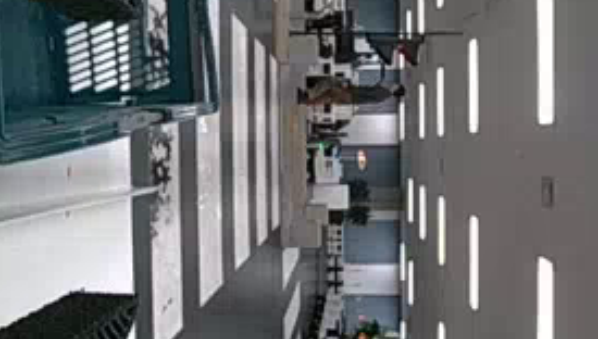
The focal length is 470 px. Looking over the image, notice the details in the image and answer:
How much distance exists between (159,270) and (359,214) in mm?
10764

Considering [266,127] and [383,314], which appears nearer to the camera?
[266,127]

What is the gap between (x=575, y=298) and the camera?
3.48 metres

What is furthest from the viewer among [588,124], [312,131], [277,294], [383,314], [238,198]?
[383,314]

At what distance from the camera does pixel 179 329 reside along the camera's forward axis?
2.85 meters

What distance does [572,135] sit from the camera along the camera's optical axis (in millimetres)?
3468

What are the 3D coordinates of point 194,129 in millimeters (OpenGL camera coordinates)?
(-686, 268, -3139)

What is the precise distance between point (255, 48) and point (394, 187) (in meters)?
8.59

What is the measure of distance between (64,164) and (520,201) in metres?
4.76

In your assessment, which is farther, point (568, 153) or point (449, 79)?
point (449, 79)

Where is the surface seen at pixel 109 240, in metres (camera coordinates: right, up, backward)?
(-0.232, -0.087, -0.589)

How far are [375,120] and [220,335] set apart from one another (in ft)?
32.49

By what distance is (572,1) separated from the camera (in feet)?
11.30

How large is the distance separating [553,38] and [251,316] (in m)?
3.79

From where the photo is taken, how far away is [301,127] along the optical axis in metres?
7.64

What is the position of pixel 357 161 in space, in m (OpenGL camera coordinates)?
(1.636, 0.216, -13.035)

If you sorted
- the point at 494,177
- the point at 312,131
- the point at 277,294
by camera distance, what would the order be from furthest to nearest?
1. the point at 312,131
2. the point at 277,294
3. the point at 494,177

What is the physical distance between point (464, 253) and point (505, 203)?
213.4 centimetres

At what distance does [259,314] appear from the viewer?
5233 mm

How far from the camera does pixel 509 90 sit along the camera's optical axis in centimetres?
486.2

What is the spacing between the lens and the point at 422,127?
1047.7 cm

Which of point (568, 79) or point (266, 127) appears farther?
point (266, 127)

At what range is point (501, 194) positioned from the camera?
5.17m
